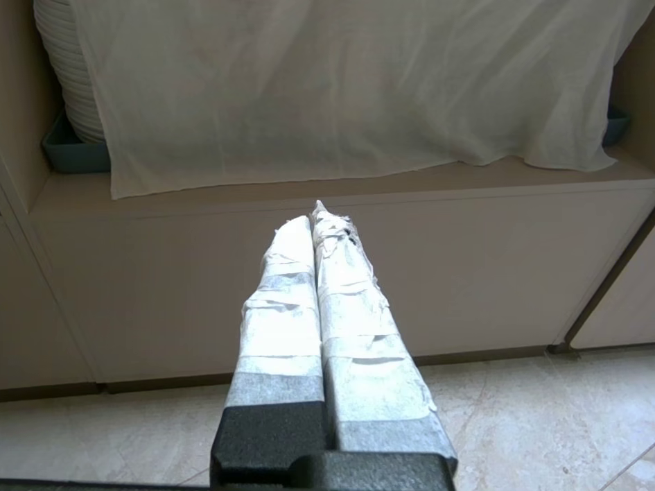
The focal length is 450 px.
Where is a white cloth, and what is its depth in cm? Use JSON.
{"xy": [272, 91], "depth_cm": 55.1}
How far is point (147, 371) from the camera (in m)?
0.757
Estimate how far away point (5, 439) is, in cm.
74.9
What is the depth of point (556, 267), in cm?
67.5
